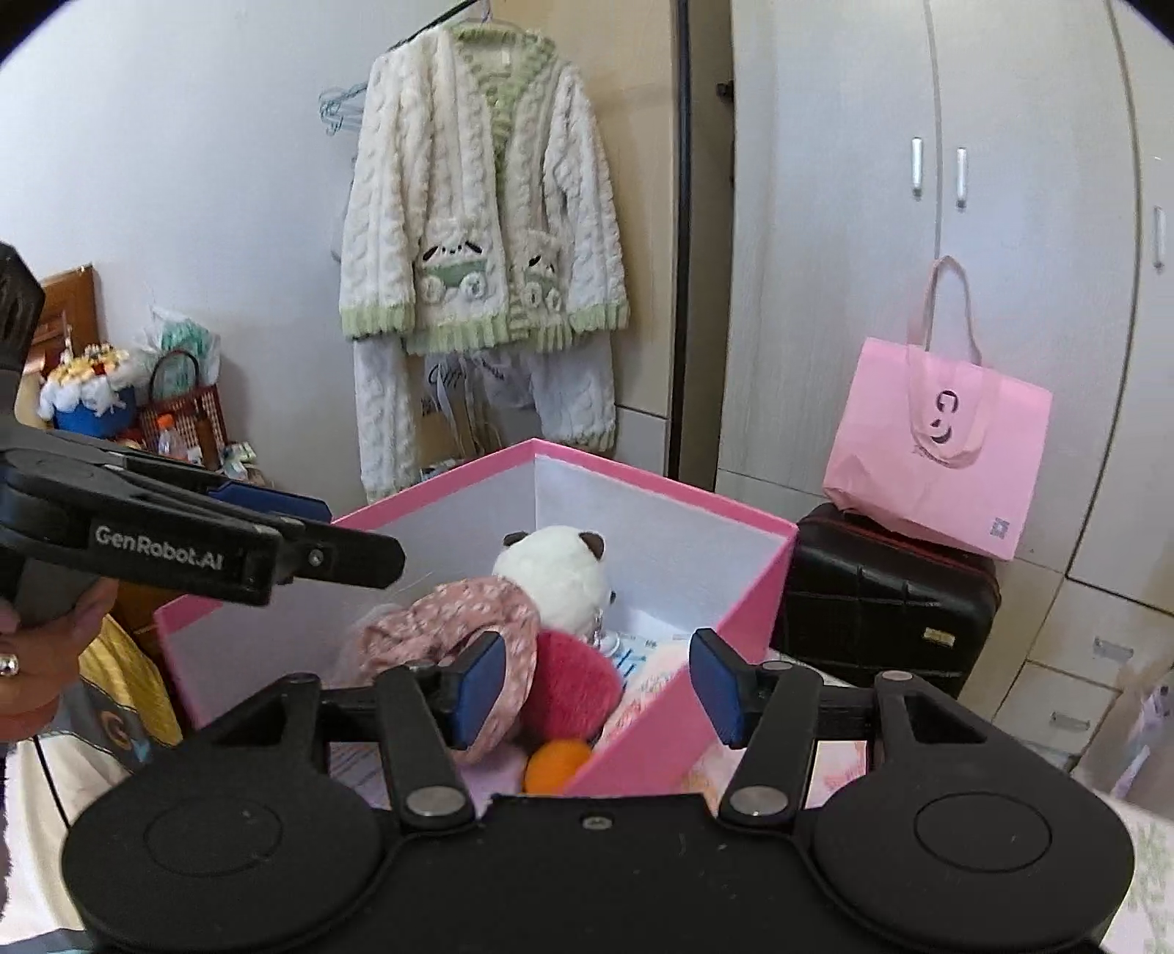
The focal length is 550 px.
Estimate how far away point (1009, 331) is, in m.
0.62
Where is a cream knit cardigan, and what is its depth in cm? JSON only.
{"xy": [480, 198], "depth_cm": 80.9}
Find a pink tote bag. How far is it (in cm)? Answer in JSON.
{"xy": [940, 456], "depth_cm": 66.2}
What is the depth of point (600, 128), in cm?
97.1
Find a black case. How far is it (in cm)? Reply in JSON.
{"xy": [888, 602], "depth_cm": 68.3}
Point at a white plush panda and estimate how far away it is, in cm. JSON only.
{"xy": [557, 569], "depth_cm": 30.4}
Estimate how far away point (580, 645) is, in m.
0.27
